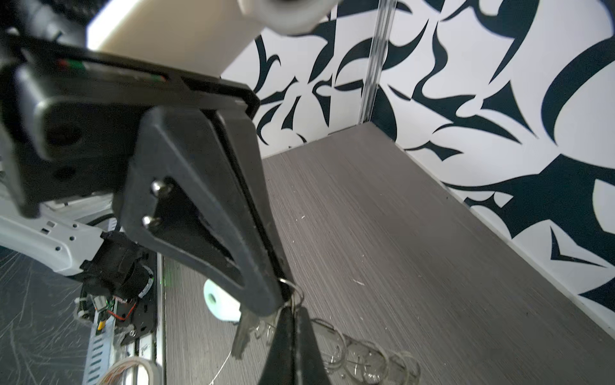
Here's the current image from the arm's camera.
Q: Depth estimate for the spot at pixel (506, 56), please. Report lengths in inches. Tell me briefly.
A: Roughly 16in from the viewpoint.
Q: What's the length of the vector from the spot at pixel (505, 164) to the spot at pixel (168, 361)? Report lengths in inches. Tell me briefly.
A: Approximately 30in.
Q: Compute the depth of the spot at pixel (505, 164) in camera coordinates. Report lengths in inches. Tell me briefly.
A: Roughly 18in.
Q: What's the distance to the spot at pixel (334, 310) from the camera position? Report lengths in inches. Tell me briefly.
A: The camera is 16in from the spot at pixel (334, 310).
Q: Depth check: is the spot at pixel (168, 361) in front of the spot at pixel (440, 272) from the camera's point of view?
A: yes
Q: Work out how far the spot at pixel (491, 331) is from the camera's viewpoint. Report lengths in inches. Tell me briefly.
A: 15in, roughly.
